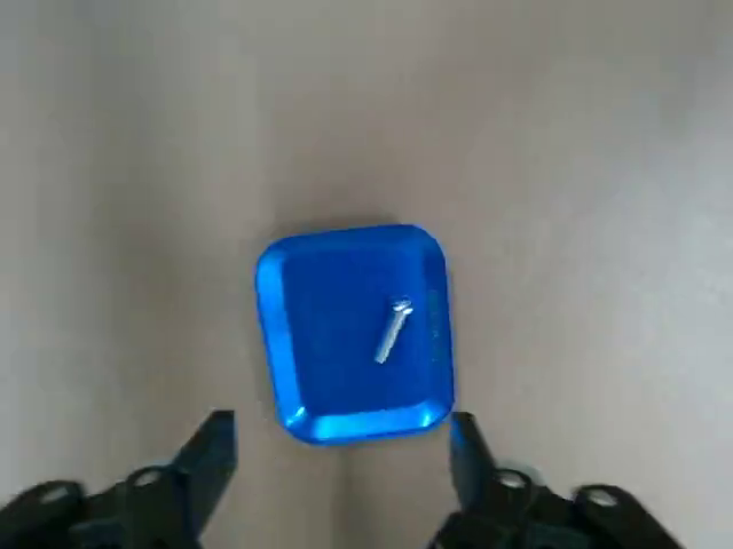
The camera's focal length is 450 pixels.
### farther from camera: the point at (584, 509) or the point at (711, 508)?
The point at (711, 508) is further away.

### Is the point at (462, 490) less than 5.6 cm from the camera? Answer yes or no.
No.

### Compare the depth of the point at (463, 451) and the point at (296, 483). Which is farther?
I'd go with the point at (296, 483).

